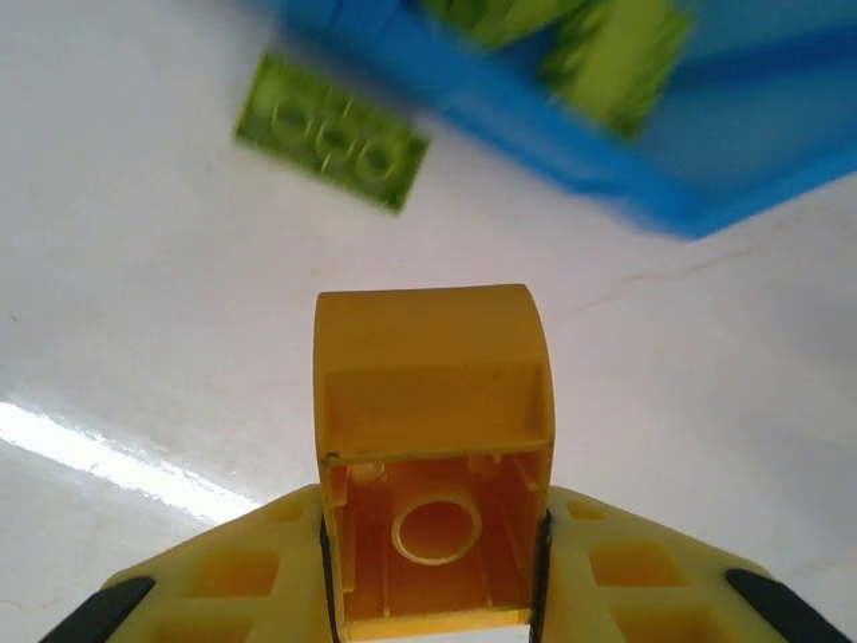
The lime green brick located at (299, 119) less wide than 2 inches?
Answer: yes
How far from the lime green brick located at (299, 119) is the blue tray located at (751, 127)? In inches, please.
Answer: 6.2 inches
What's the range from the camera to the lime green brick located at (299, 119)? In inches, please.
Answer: 7.0 inches
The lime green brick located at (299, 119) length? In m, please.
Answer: 0.062 meters
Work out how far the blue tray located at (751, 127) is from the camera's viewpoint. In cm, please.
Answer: 18.2 centimeters
